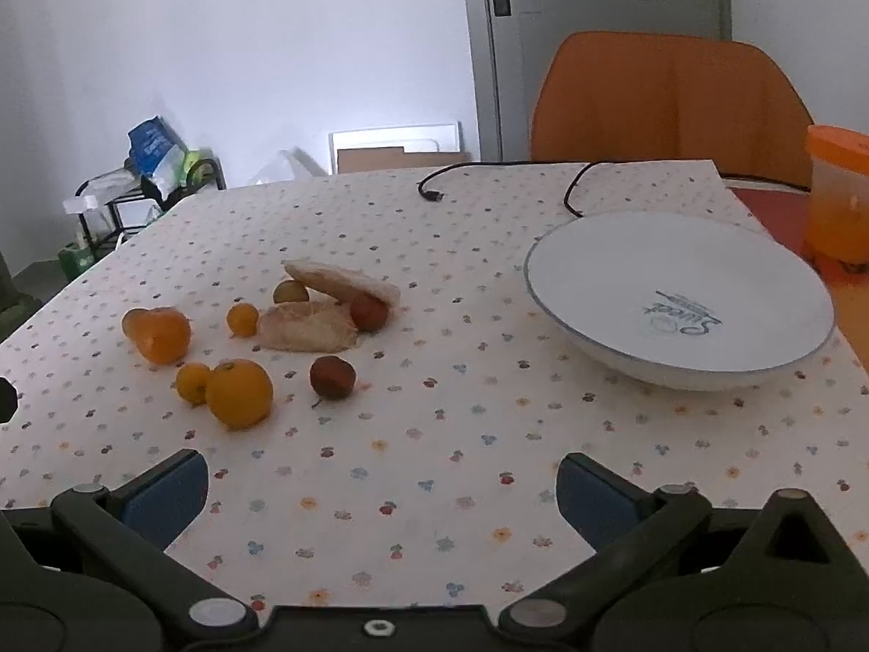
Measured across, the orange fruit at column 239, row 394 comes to 3.8 centimetres.
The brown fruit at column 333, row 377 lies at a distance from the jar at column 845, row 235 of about 45.7 centimetres.
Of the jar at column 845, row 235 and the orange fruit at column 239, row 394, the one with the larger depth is the jar.
